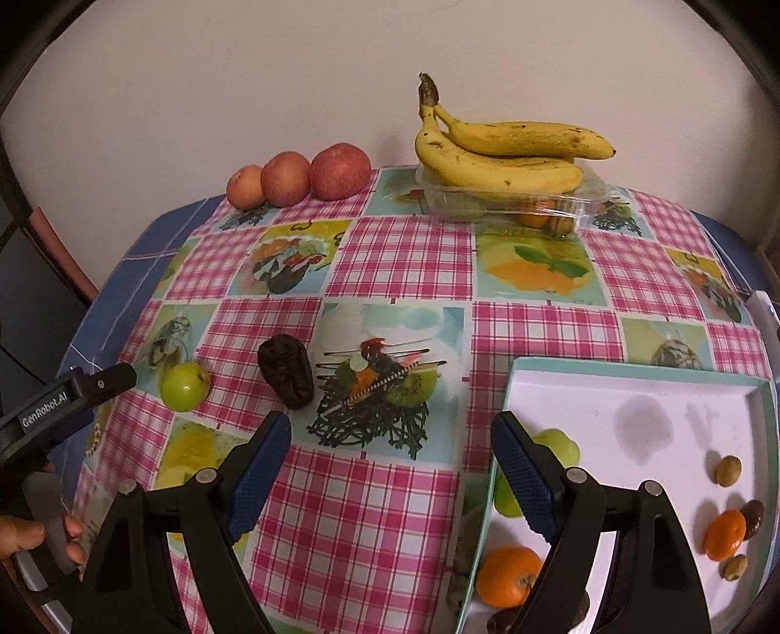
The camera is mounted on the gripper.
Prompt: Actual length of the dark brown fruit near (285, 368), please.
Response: 5.3 cm.

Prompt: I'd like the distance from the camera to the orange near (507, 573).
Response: 9.7 cm.

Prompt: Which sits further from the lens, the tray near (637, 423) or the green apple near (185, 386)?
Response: The green apple.

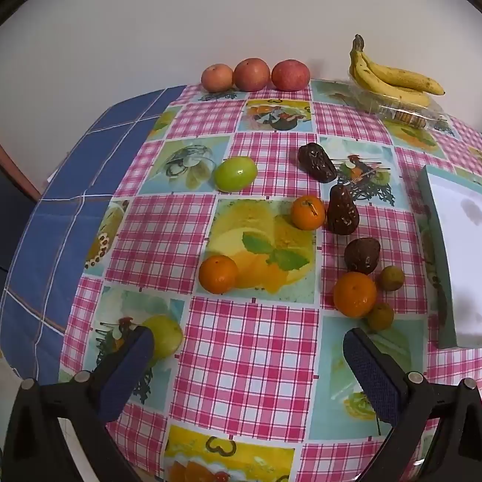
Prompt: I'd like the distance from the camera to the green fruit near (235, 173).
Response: 23.2 cm.

